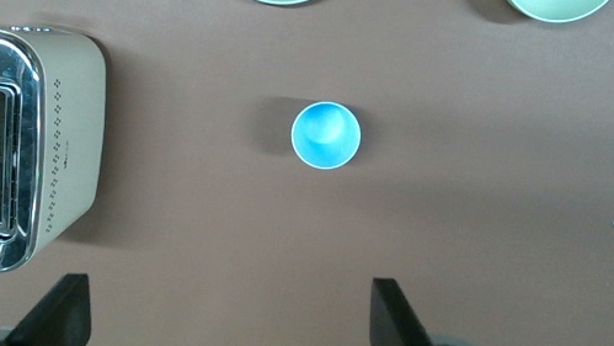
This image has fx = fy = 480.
Q1. Project the fingertip-to-toaster vector onto the approach axis: how long is it?
Options: 23cm | 35cm
A1. 35cm

Q2. In this wrist-cam shot, is the toaster on the left or the right side of the fingers?
Options: left | right
A2. left

Q3. Which direction along the image's vertical axis must the gripper shift to point at the toaster?
Options: up | down
A3. up

